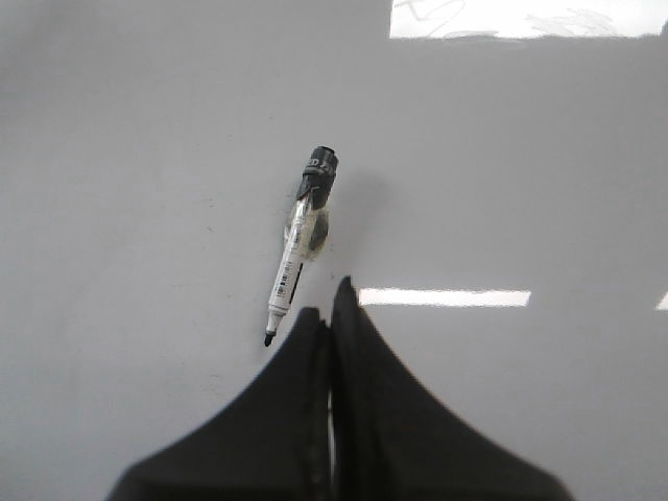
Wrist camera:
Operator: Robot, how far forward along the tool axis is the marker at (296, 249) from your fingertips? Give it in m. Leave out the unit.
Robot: 0.216
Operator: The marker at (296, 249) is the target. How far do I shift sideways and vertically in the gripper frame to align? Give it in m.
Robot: 0.022 left, 0.060 down
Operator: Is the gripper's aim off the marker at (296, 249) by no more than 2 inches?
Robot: No
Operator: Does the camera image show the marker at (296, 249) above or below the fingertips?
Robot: Above
